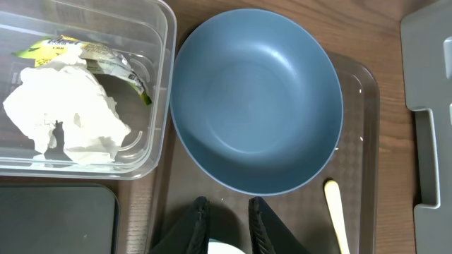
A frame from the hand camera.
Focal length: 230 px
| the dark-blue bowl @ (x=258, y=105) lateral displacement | right: 39 millimetres |
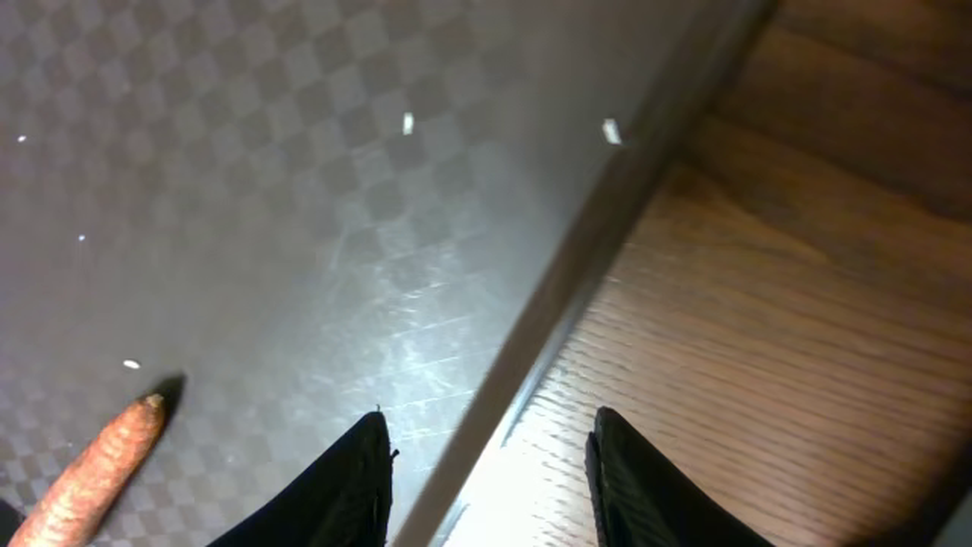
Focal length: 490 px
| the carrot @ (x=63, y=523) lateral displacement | left: 179 millimetres |
